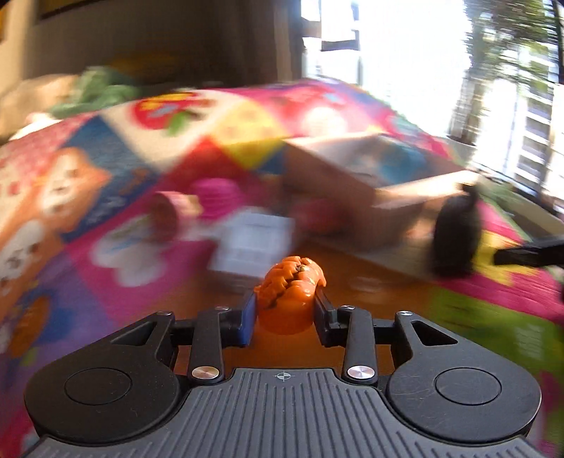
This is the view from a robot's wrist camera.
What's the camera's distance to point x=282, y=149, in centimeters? 41.6 centimeters
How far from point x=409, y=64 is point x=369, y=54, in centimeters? 46.4 centimeters
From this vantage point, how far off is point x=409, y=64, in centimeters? 186.1 centimeters
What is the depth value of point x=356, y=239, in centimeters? 26.6 centimeters
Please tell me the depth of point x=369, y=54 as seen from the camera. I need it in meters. 2.127 meters
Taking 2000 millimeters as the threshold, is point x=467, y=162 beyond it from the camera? no
